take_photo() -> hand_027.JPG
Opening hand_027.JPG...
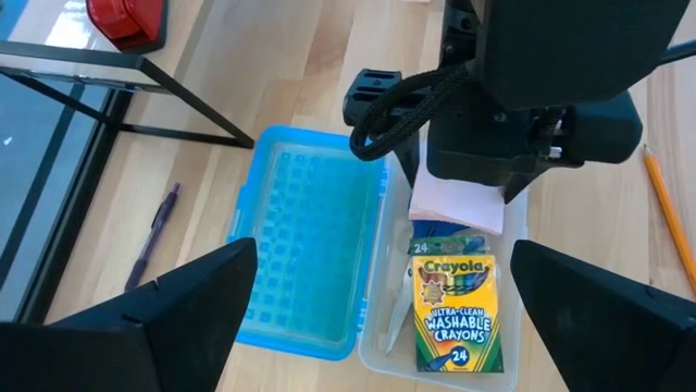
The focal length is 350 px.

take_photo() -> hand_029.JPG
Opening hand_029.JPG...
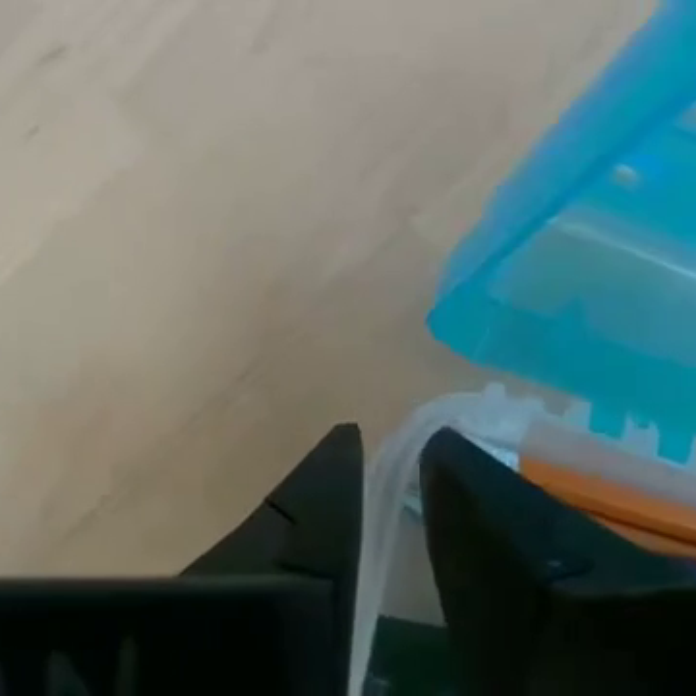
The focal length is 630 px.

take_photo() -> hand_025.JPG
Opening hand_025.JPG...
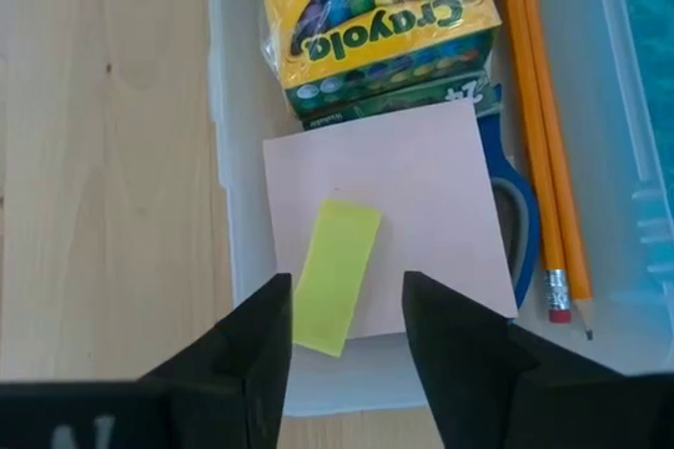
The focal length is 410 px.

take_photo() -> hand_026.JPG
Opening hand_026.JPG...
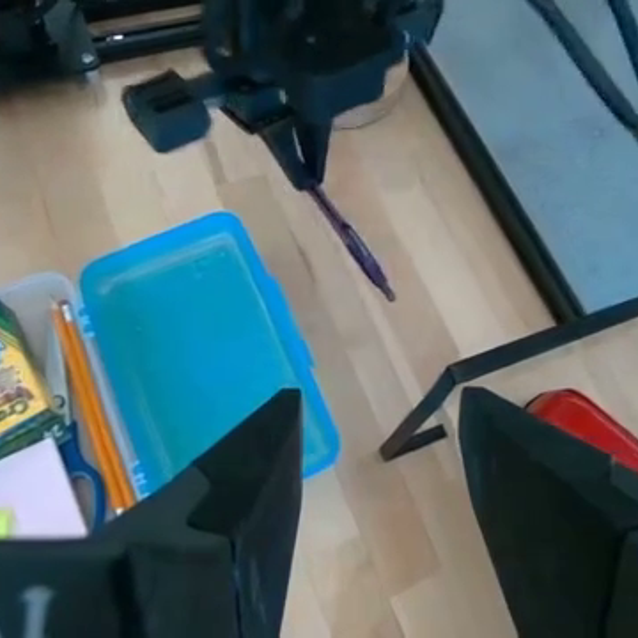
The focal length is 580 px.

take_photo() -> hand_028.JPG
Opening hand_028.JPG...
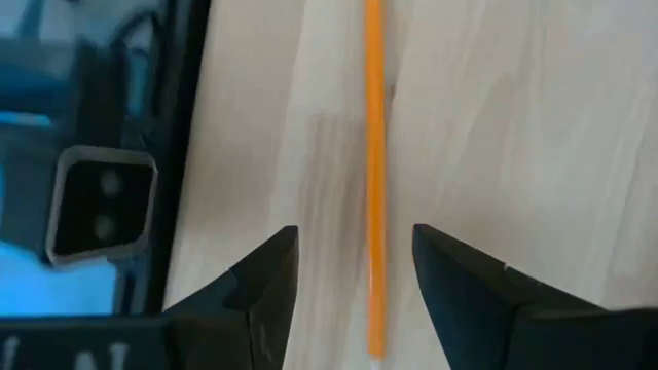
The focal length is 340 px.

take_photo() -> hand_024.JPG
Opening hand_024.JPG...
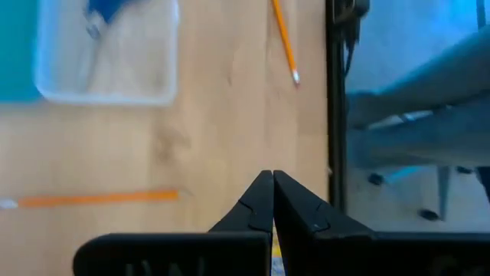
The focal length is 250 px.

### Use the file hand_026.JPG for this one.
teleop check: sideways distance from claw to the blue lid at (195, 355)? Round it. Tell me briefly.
11cm to the left, approximately.

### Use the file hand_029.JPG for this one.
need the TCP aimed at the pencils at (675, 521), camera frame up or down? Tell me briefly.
Down from the camera's view.

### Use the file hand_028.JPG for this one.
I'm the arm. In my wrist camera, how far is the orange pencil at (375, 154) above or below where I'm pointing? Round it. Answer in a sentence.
I'd say 2cm up.

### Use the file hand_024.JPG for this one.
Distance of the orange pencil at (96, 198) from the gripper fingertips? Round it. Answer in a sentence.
It's 24cm.

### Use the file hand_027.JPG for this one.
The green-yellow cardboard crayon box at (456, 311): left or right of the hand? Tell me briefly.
The green-yellow cardboard crayon box at (456, 311)? right.

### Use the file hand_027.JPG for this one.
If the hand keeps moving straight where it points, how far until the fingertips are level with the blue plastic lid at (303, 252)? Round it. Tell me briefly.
23cm in the pointing direction.

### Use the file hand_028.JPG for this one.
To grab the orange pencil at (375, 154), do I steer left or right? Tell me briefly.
Should be right.

